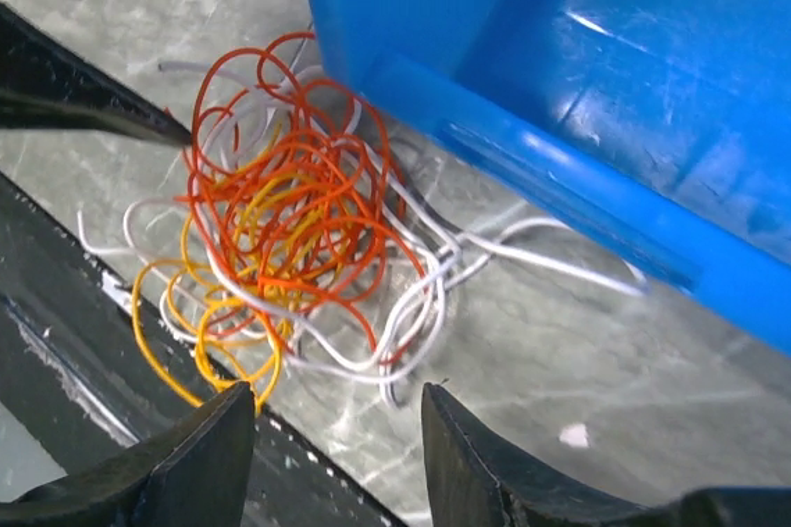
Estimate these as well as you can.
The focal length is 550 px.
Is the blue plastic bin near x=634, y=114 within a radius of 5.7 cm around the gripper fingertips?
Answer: No.
